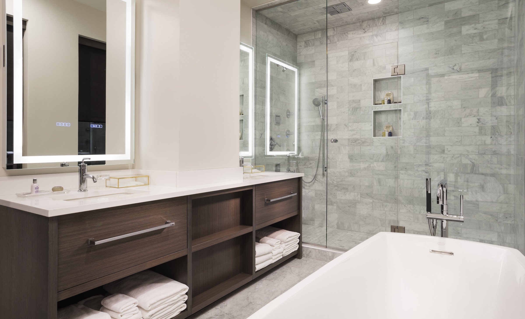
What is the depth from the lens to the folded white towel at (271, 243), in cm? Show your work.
Edges: (262, 238), (280, 247)
Real size parallel to the image plane ~ 17.8 cm
Size in the image = sqrt((280 - 262)**2 + (247 - 238)**2) = 20 px
Focal length ~ 300 px
Depth = focal length * real size / size in the image = 300 * 17.8 / 20 = 267.0 cm
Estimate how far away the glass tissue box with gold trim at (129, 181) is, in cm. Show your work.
Edges: (105, 182), (149, 179)
Real size parallel to the image plane ~ 28.3 cm
Size in the image = sqrt((149 - 105)**2 + (182 - 179)**2) = 44 px
Depth = focal length * real size / size in the image = 300 * 28.3 / 44 = 193.0 cm
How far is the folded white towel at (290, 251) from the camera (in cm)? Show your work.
Edges: (282, 254), (298, 246)
Real size parallel to the image plane ~ 17.3 cm
Size in the image = sqrt((298 - 282)**2 + (254 - 246)**2) = 18 px
Depth = focal length * real size / size in the image = 300 * 17.3 / 18 = 288.3 cm
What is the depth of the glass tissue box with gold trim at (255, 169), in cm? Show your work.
Edges: (243, 168), (264, 169)
Real size parallel to the image plane ~ 20.6 cm
Size in the image = sqrt((264 - 243)**2 + (169 - 168)**2) = 21 px
Depth = focal length * real size / size in the image = 300 * 20.6 / 21 = 294.3 cm
